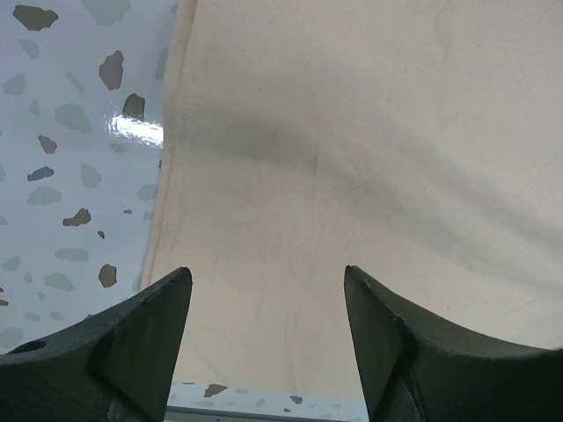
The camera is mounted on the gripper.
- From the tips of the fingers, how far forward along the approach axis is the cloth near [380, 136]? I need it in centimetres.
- Estimated 10.3 centimeters.
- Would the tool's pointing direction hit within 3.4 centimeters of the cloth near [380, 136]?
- No.
